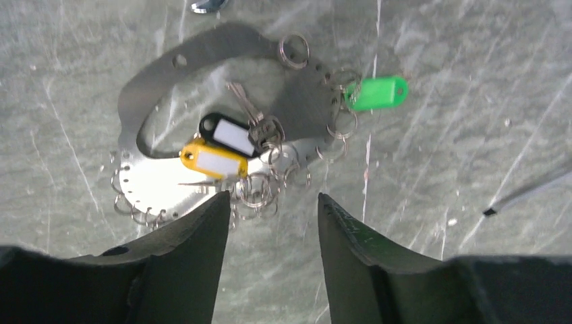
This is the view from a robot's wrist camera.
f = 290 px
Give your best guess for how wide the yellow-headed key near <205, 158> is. 22 mm
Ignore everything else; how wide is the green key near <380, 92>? 22 mm
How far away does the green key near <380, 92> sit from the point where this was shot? 209 mm
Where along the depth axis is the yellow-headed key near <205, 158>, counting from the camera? 208 mm
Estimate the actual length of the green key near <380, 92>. 47 mm
